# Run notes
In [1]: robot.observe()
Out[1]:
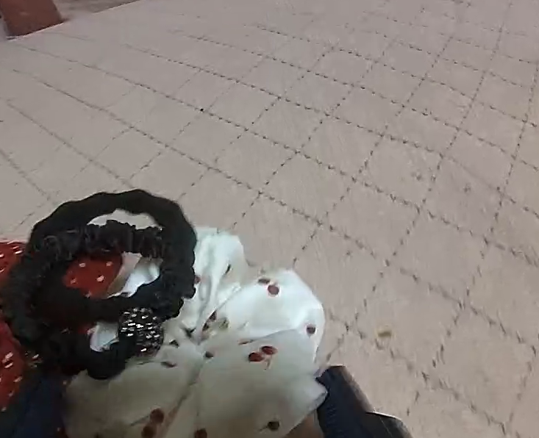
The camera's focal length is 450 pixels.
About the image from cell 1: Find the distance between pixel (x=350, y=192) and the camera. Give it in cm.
21.0
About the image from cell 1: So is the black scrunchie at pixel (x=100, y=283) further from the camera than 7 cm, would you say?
yep
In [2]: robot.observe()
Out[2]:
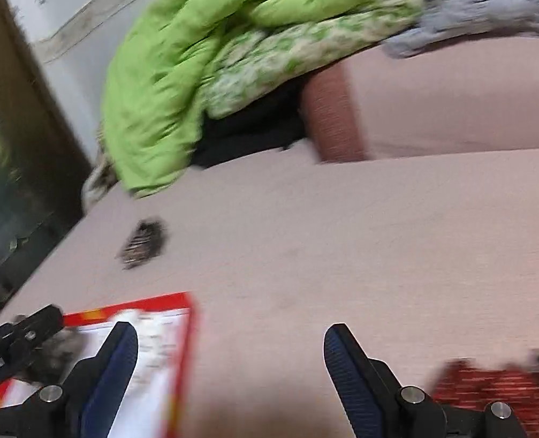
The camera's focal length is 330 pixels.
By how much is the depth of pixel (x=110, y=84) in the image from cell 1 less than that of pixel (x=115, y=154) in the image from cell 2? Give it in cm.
36.5
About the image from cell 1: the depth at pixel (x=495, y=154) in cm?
21.4
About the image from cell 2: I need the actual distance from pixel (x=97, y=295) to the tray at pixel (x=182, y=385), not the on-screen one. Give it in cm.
25.2
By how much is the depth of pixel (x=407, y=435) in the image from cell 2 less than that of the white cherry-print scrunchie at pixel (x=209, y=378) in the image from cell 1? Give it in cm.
4.8
